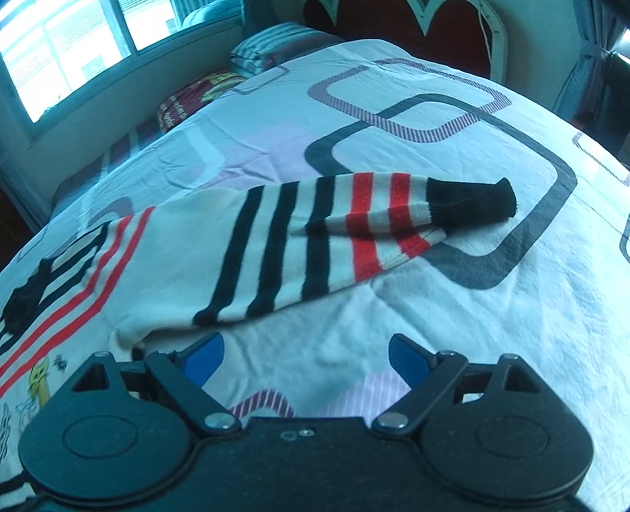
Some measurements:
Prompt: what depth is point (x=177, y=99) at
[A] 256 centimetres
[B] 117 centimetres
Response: B

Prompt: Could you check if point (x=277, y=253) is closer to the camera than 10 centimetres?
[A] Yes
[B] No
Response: B

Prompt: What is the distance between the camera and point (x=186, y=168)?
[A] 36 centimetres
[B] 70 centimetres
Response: A

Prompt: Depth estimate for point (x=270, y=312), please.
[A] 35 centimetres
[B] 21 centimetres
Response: B

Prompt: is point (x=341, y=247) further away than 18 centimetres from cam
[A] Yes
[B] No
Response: A

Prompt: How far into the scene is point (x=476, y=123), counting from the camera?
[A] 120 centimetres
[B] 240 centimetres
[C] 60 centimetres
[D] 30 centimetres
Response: D

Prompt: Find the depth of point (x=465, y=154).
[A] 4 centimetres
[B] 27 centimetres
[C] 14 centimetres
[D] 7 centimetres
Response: B

